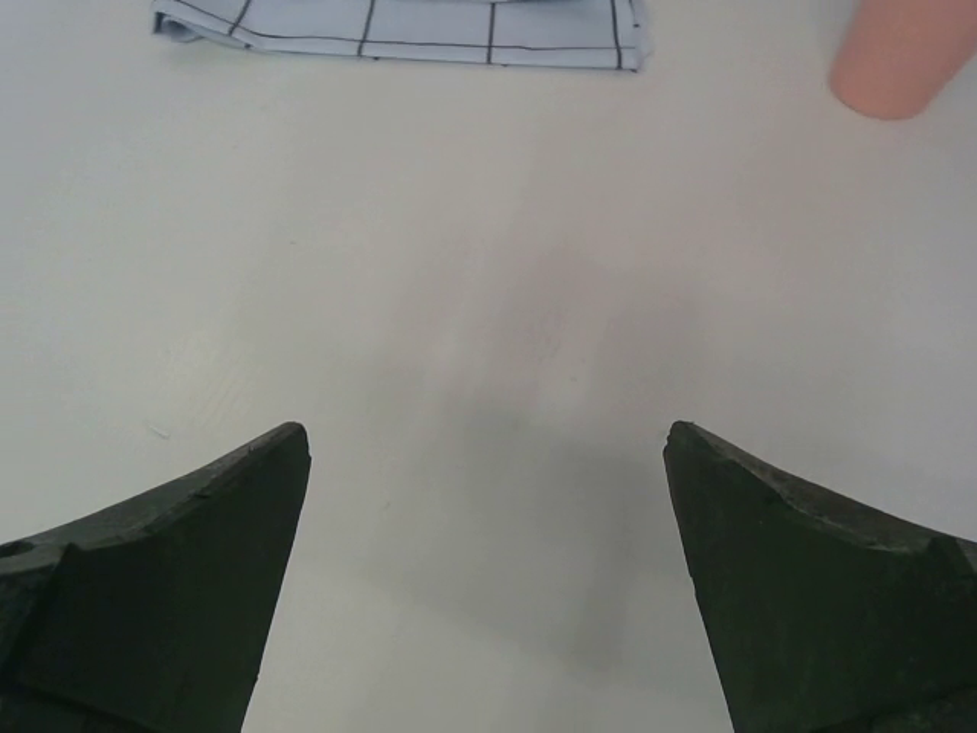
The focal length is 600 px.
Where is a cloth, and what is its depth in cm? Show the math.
Location: (577, 34)
Edges: (162, 35), (646, 35)
Size in pixels = 646 − 162 = 484 px
Physical size ≈ 31.6 cm
Depth = focal length × physical size ÷ size in pixels = 600 × 31.6 ÷ 484 = 39.2 cm
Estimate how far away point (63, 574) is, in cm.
6.4
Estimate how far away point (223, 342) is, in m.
0.280
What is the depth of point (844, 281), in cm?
30.1
